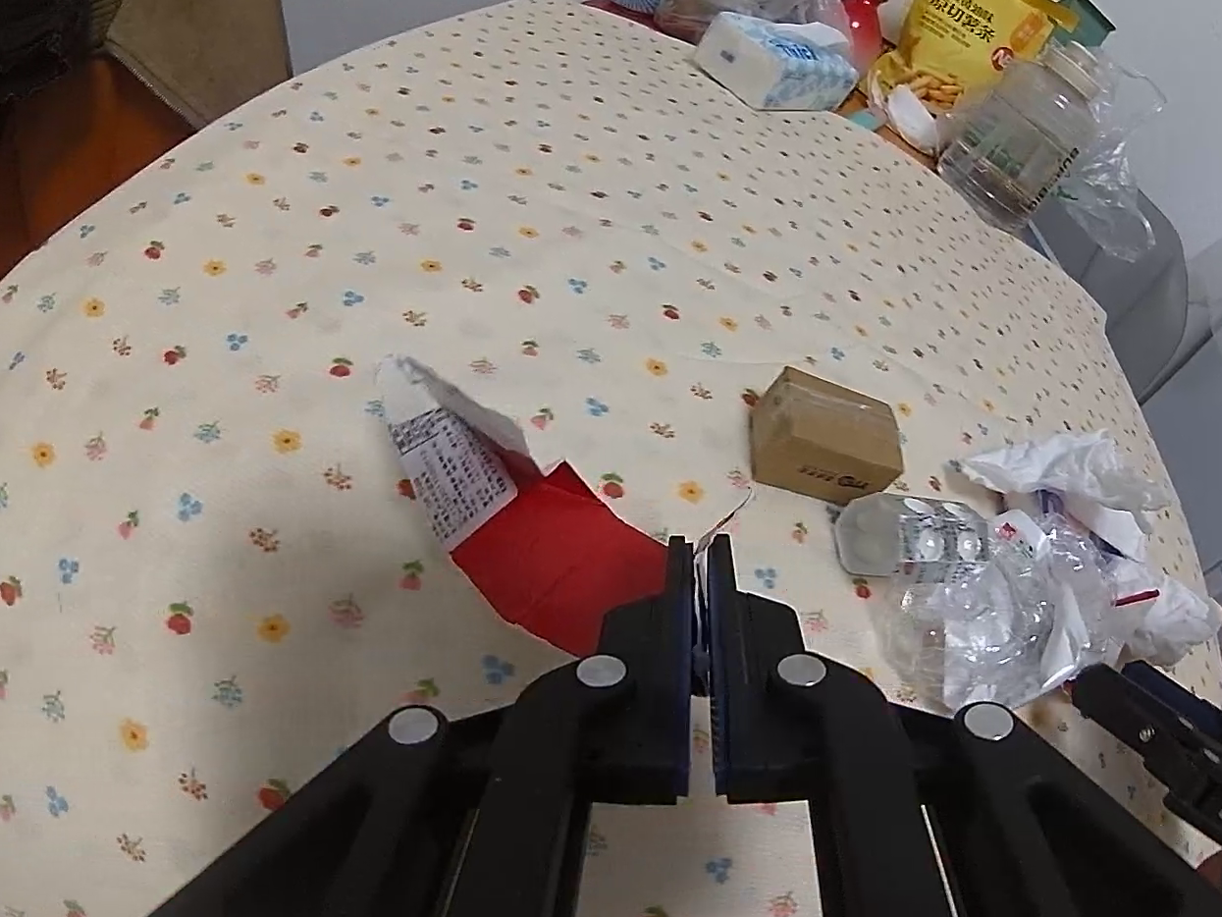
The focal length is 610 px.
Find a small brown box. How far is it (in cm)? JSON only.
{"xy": [826, 443], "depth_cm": 18.8}
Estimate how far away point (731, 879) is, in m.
0.113
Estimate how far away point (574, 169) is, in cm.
28.1
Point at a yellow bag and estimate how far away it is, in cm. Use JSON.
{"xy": [974, 18], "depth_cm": 62.2}
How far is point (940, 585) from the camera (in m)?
0.177
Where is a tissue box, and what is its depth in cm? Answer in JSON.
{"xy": [771, 67], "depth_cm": 43.3}
